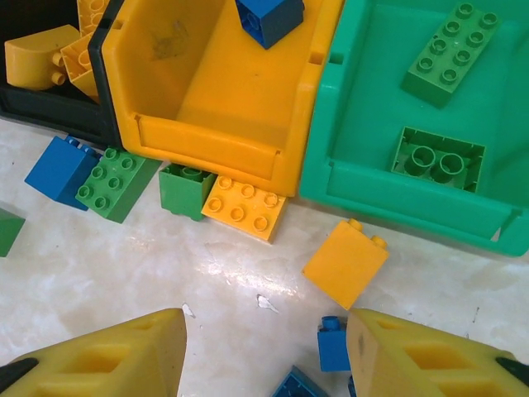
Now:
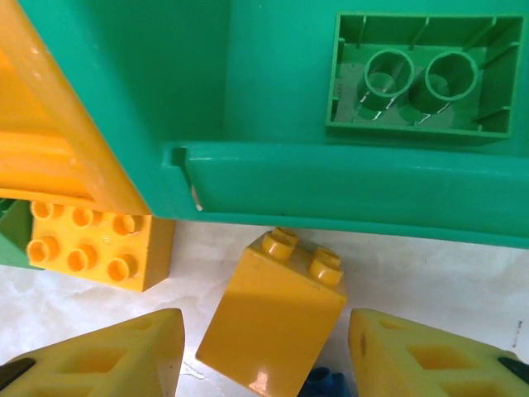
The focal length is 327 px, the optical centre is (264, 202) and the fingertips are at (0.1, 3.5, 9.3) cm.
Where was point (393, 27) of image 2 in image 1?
[427, 138]
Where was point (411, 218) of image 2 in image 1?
[427, 217]
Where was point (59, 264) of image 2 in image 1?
[224, 214]
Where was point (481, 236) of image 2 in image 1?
[460, 233]
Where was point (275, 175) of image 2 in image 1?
[371, 183]
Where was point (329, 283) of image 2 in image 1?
[381, 245]
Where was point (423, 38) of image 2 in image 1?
[441, 147]
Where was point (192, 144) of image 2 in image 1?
[337, 161]
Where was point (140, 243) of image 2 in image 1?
[273, 213]
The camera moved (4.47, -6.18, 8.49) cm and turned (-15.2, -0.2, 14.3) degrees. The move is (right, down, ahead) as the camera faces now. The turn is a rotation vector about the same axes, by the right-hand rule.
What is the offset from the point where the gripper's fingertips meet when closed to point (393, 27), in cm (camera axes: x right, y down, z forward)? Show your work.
In image 1: (427, 138)
Lens distortion: small
With the camera's turn undone = (427, 138) rotated by (15.2, 0.2, -14.3) degrees = (412, -4)
Disparity in y = -4 - 27 = -31 px
Pixels from centre = -4 - 202 = -206 px
Depth = (focal length * move down - pixels from centre * move ahead) / disparity = (327 * (-6.18) - (-206) * 8.49) / (-31) = (-2020.86 - (-1748.94)) / (-31) = -271.92 / (-31) = 8.8 cm
Right of the camera = (x - centre x) * depth / focal length = (393 - 264) * 8.8 / 327 = 3.5 cm
Down from the camera = (y - centre y) * depth / focal length = (27 - 202) * 8.8 / 327 = -4.7 cm
From the fingertips = (right, down, depth) - fingertips = (3.5, -4.7, 8.8) - (0.1, 3.5, 9.3) = (3.4, -8.2, -0.5) cm
Between the fingers? no
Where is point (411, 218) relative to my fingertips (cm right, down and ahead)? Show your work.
In image 1: (427, 217)
Lens distortion: small
With the camera's turn undone = (427, 217) rotated by (15.2, 0.2, -14.3) degrees = (423, 87)
Disparity in y = 87 - 218 = -131 px
Pixels from centre = 87 - 202 = -115 px
Depth = (focal length * move down - pixels from centre * move ahead) / disparity = (327 * (-6.18) - (-115) * 8.49) / (-131) = (-2020.86 - (-976.35)) / (-131) = -1044.51 / (-131) = 8.0 cm
Right of the camera = (x - centre x) * depth / focal length = (411 - 264) * 8.0 / 327 = 3.6 cm
Down from the camera = (y - centre y) * depth / focal length = (218 - 202) * 8.0 / 327 = 0.4 cm
From the fingertips = (right, down, depth) - fingertips = (3.6, 0.4, 8.0) - (0.1, 3.5, 9.3) = (3.5, -3.1, -1.3) cm
Between the fingers? no
